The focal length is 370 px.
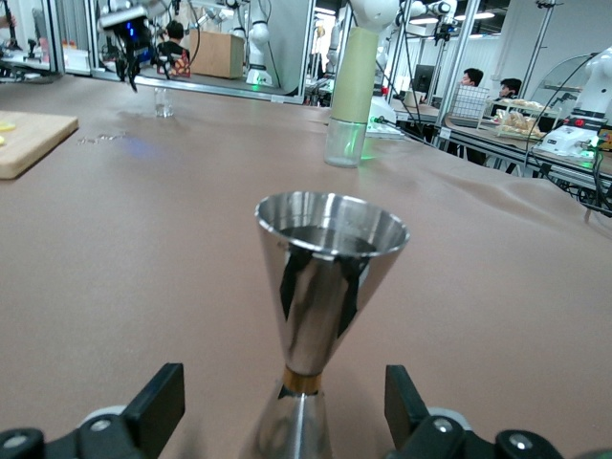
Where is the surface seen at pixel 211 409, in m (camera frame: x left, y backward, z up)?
(0.046, -0.175, -0.084)

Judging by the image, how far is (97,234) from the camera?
12.54 inches

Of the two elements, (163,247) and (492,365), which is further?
(163,247)

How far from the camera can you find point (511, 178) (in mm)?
768

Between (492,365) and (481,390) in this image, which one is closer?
(481,390)

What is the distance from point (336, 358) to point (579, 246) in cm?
41.5

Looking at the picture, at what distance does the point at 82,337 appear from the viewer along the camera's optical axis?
0.678ft

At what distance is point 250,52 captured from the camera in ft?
9.561

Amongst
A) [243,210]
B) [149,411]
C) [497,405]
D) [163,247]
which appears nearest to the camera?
[149,411]

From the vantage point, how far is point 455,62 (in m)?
2.002

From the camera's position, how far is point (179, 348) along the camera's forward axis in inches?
8.24

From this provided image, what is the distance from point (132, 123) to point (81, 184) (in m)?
0.432

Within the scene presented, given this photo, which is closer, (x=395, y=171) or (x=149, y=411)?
(x=149, y=411)

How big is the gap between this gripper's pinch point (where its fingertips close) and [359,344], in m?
0.082

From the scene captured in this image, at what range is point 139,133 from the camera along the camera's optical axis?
0.717 meters

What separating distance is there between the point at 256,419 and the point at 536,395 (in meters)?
0.163

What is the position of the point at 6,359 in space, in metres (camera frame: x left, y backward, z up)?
(0.153, -0.186, -0.063)

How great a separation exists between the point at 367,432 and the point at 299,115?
1.326 meters

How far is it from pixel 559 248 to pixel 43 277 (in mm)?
529

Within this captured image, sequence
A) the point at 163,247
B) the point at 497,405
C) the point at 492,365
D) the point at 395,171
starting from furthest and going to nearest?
the point at 395,171 → the point at 163,247 → the point at 492,365 → the point at 497,405

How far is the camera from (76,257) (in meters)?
0.282

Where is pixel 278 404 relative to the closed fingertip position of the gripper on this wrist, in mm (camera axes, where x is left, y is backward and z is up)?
(2, 15, -7)

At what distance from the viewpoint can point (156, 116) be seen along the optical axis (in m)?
0.934

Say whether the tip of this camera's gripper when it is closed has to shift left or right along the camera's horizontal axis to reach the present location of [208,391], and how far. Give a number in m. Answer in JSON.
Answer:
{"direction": "left", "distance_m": 0.040}

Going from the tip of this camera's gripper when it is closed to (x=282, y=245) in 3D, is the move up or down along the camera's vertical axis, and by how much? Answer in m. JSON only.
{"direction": "up", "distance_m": 0.059}

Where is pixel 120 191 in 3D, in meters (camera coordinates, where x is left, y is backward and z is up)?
(0.215, -0.419, 0.048)

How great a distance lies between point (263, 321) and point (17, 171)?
1.206 ft
